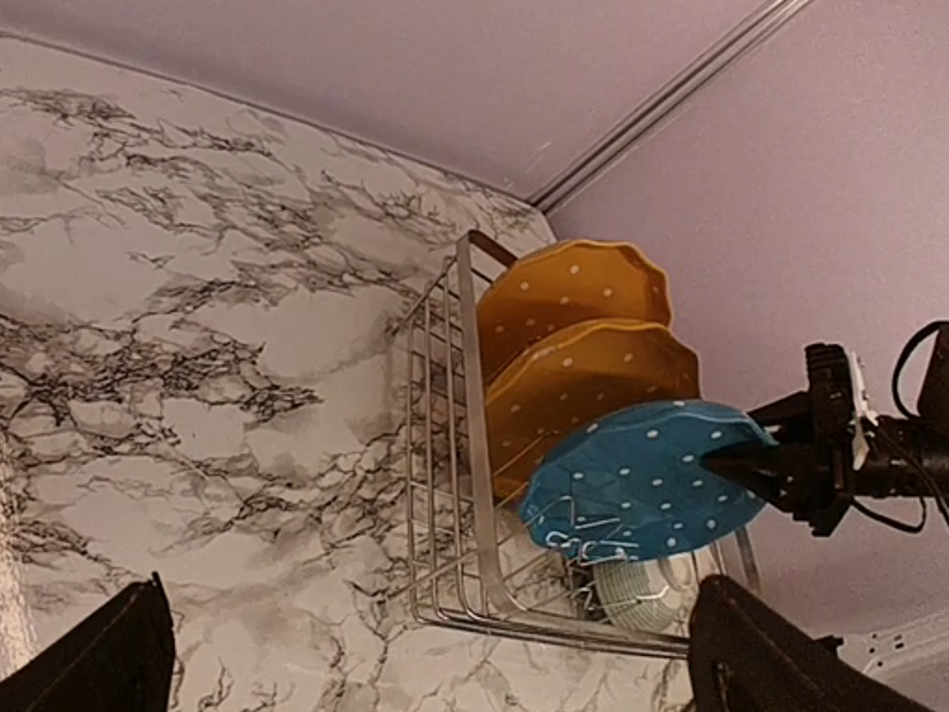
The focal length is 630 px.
**Gripper stays still; the blue dotted plate @ <624, 489> moves. Left or right in the image to align?**
Left

**Image-space vertical direction needed to move the yellow dotted plate @ <603, 367> onto the blue dotted plate @ <624, 489>: up or down?**
Down

**Given a maximum fingertip travel of 4 inches, is the dish rack @ <499, 599> out of reach of the gripper? True or false?**
True

**Destination is the yellow dotted plate @ <603, 367>. Moving the dish rack @ <499, 599> there: closer to the camera or farther from the camera?**
Farther

**Is the claw left of the yellow dotted plate @ <603, 367>? True or false?**
True

